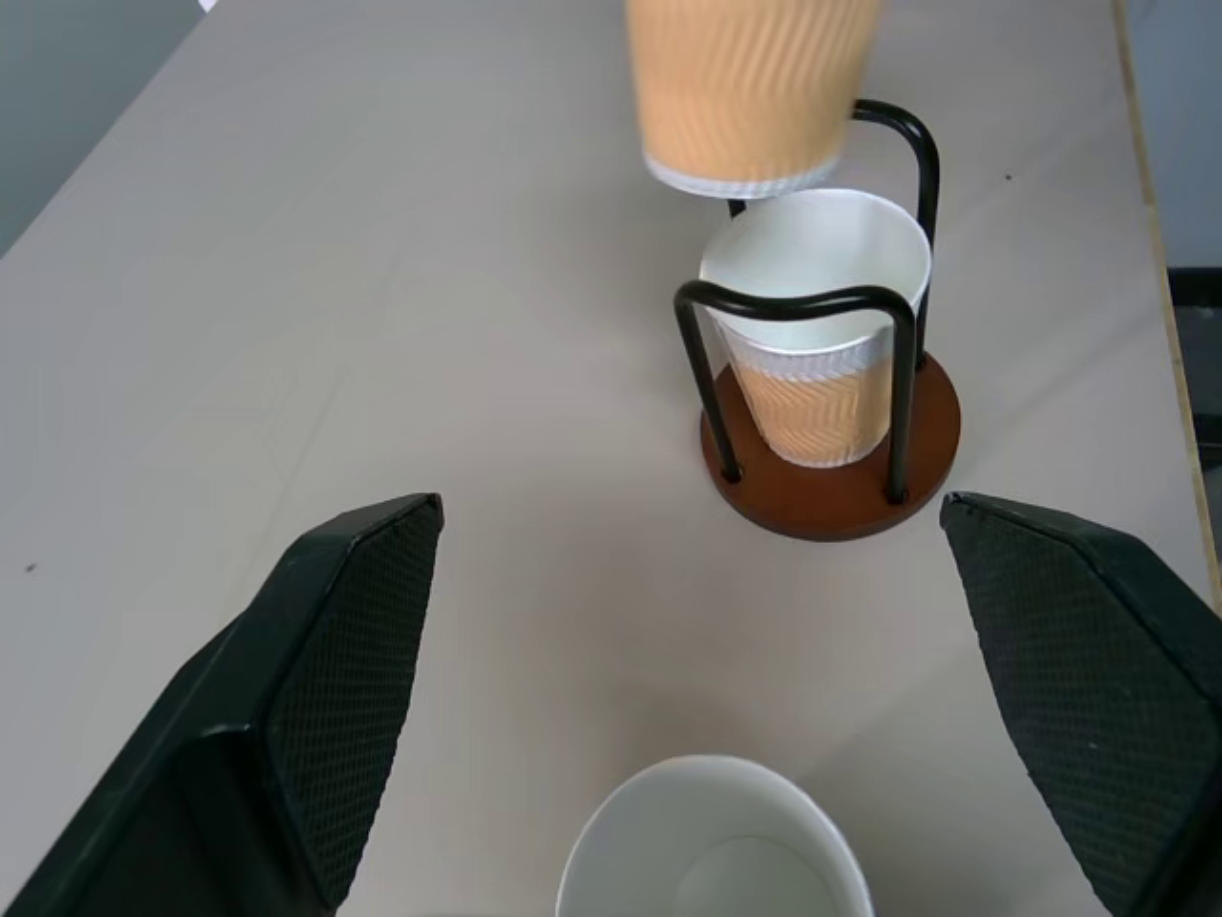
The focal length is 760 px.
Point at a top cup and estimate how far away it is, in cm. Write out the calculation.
Position in the image: (749, 85)
Edges: (638, 99), (854, 99)
Size in the image = 854 - 638 = 216 px
True size ≈ 5.6 cm
Distance = focal length * true size / size in the image = 760 * 5.6 / 216 = 19.7 cm
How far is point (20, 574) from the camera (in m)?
0.420
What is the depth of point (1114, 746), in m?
0.069
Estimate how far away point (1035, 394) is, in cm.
29.8
